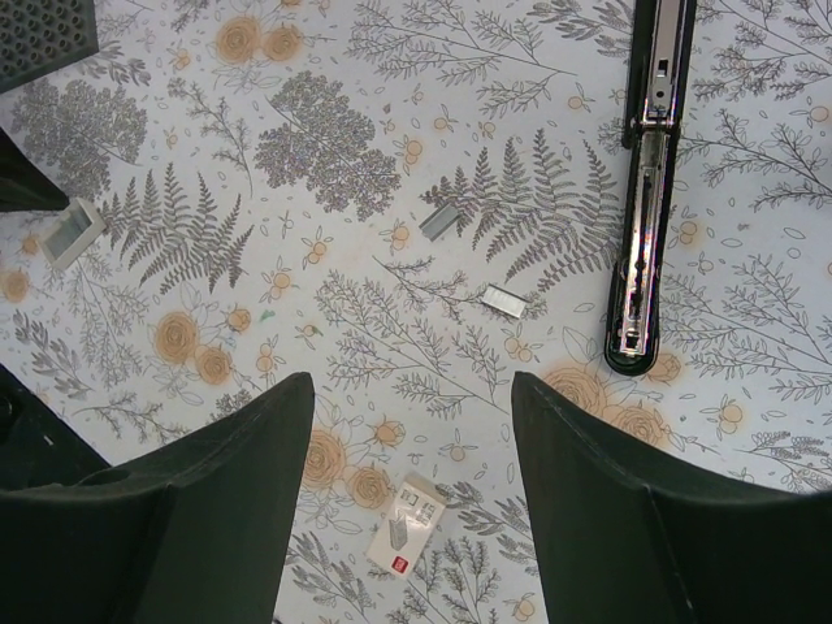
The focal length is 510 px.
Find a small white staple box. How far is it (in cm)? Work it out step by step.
Location: (414, 512)
Endpoints: (384, 568), (430, 483)
Size in the image = √((430 − 384)² + (568 − 483)²) = 97 px
Physical size ≈ 5.8 cm
Distance = focal length × physical size / size in the image = 510 × 5.8 / 97 = 30.5 cm
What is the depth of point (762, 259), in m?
0.289
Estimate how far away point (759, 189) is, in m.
0.292
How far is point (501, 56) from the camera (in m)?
0.340
